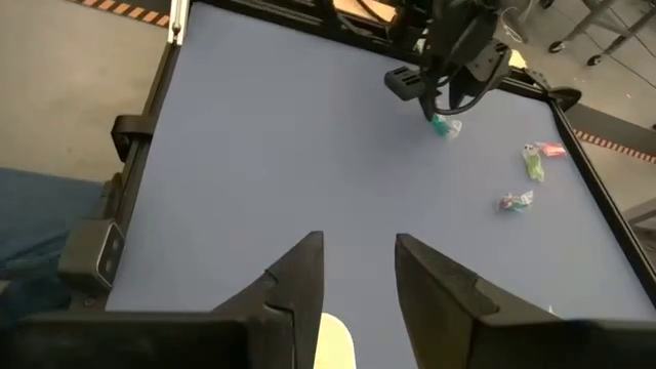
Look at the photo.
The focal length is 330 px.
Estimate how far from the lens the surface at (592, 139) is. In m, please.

2.60 meters.

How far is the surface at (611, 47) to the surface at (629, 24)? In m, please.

It's about 0.31 meters.

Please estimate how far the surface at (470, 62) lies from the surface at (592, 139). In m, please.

~2.92 meters

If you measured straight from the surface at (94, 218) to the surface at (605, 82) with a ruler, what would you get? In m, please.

It comes to 4.38 meters.

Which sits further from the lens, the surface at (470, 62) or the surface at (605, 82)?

My answer is the surface at (605, 82).

